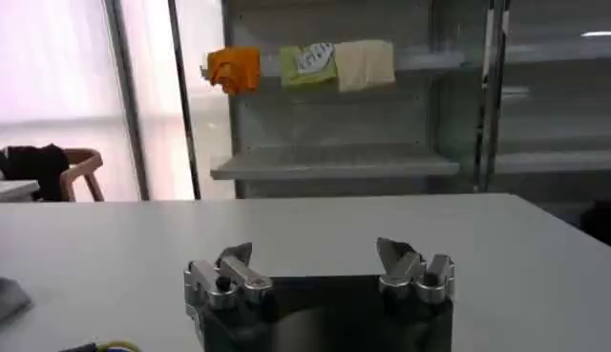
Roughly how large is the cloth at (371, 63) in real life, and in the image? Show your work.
Physical size: about 19.1 cm
Endpoints: (337, 68), (394, 61)
Size in pixels = sqrt((394 - 337)^2 + (68 - 61)^2) = 57 px
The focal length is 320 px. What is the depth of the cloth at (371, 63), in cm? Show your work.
Distance from the camera = focal length * physical size / size in pixels = 320 * 19.1 / 57 = 107.2 cm
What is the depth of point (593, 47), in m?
1.02
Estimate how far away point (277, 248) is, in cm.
43.6
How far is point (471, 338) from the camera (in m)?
0.26
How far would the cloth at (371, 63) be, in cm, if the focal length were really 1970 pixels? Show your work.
Distance from the camera = focal length * physical size / size in pixels = 1970 * 19.1 / 57 = 660.1 cm
